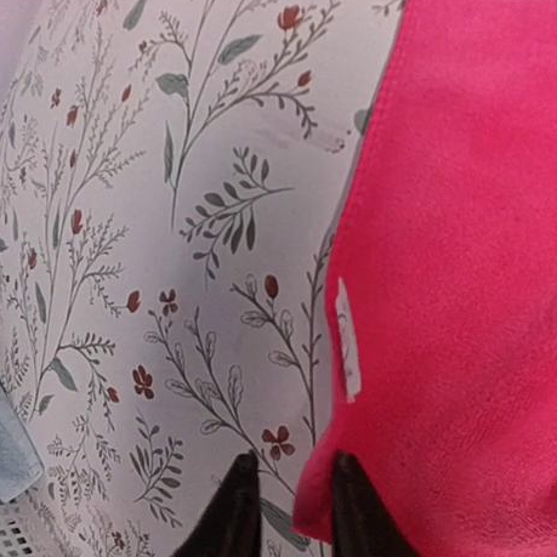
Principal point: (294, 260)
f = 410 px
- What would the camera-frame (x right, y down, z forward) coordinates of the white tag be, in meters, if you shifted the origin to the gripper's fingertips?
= (0.017, -0.021, 0.030)
